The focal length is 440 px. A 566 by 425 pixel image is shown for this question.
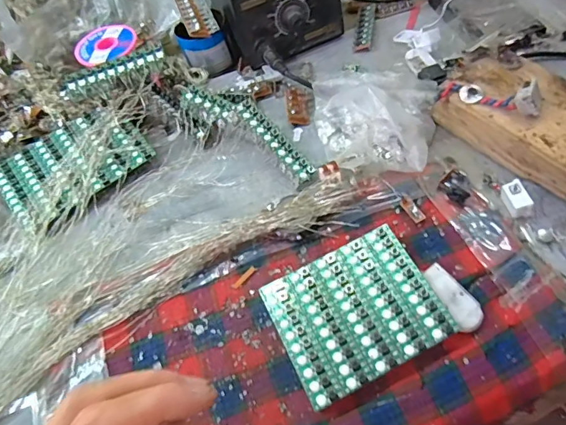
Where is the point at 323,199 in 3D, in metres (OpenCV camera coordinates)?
(0.034, -0.011, 0.359)

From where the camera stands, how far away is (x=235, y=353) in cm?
31.8

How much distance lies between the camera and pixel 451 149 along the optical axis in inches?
15.07

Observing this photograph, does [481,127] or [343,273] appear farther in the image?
[481,127]

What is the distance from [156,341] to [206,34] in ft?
1.014

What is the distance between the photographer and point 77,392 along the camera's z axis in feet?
0.560

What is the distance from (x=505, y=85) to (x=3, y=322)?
453 mm

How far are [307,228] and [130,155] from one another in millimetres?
193

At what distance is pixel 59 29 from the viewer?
0.505 metres

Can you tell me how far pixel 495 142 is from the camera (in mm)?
351

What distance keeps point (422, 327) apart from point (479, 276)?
6.3 cm

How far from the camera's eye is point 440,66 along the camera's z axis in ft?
1.420

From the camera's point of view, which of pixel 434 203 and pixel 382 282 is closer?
pixel 382 282

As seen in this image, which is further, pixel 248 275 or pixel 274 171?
pixel 274 171

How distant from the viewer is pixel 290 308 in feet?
1.024

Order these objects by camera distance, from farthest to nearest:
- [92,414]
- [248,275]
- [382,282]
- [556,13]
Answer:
[556,13] > [248,275] > [382,282] > [92,414]

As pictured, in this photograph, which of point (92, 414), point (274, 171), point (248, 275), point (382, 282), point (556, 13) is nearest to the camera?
point (92, 414)

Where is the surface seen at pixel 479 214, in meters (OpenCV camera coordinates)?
(0.159, 0.002, 0.339)

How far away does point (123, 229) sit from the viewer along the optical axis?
38.5cm

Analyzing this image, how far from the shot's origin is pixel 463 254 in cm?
32.3

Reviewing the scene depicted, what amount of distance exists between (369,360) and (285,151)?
0.191m

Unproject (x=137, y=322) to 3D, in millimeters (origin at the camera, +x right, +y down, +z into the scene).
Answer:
(-110, 85, 344)

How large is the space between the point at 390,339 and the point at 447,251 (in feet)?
0.287
